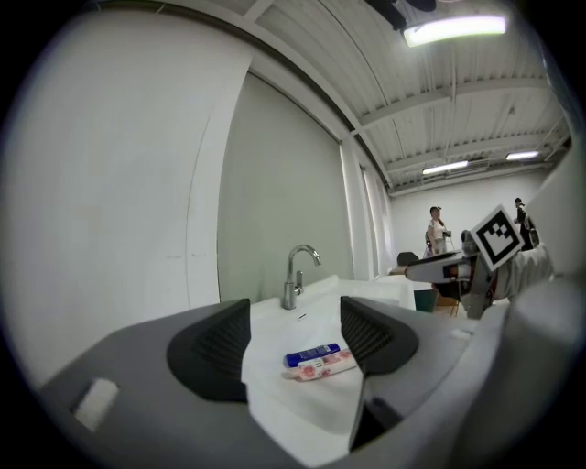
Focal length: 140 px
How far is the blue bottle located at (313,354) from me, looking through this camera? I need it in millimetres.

353

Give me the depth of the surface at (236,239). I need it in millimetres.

594

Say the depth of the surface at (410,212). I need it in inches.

126.8

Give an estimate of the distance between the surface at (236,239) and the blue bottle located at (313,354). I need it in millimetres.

542

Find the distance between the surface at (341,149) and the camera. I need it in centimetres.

168.4

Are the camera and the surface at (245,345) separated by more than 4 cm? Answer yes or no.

yes

